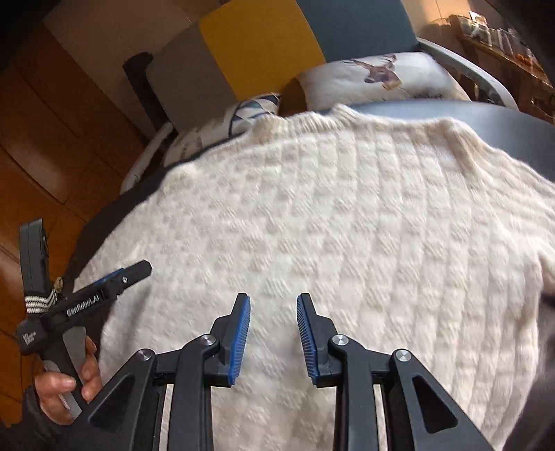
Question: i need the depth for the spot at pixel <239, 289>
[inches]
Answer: 6.6 inches.

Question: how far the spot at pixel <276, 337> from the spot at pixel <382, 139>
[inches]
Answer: 8.3 inches.

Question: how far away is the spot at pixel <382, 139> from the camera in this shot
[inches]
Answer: 7.2 inches.

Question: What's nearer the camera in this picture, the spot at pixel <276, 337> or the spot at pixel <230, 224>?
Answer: The spot at pixel <276, 337>.

